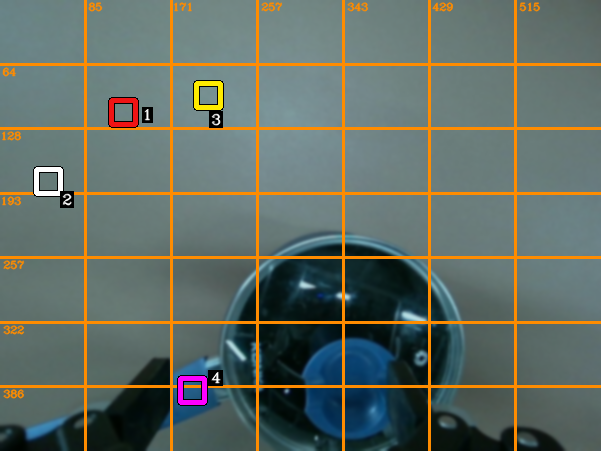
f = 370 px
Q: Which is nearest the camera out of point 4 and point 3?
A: point 4
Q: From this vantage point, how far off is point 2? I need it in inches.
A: 12.8 inches
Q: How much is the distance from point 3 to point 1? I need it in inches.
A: 3.1 inches
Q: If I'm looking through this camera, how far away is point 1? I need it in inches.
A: 12.6 inches
